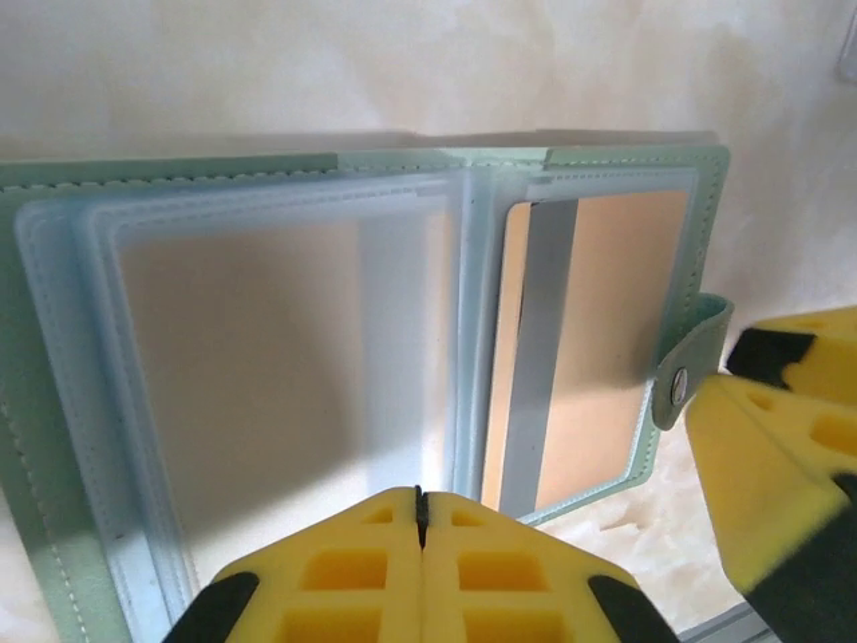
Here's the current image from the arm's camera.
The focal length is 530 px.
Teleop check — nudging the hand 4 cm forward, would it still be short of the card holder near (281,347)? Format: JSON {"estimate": false}
